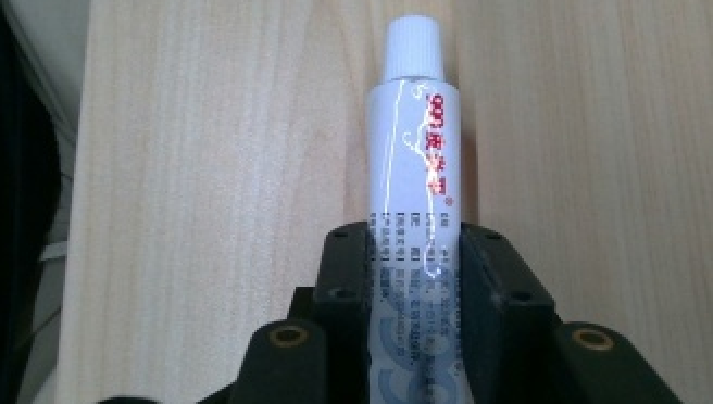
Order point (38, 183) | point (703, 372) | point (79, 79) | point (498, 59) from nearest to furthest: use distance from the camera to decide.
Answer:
point (703, 372) → point (498, 59) → point (38, 183) → point (79, 79)

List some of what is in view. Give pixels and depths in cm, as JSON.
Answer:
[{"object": "white tube", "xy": [409, 161], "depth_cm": 8.4}]

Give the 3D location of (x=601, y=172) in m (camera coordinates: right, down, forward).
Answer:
(0.061, -0.007, 0.117)

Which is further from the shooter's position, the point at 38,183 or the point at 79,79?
the point at 79,79

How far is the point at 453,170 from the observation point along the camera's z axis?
3.36 inches

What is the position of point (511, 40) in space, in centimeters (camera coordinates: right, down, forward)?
(4.2, -4.4, 12.8)

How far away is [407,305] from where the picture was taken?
7.8 centimetres

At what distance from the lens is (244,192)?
125 millimetres

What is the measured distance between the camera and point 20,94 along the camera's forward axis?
223 millimetres

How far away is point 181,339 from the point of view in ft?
0.39

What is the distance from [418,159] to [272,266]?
0.175 feet

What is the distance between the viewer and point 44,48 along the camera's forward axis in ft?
0.78

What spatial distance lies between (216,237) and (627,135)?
0.11 m

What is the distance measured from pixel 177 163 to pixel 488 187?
0.08 meters

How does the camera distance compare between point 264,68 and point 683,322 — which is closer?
point 683,322

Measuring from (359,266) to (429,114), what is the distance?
3.1cm

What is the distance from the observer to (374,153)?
0.09m

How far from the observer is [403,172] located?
8.4 centimetres
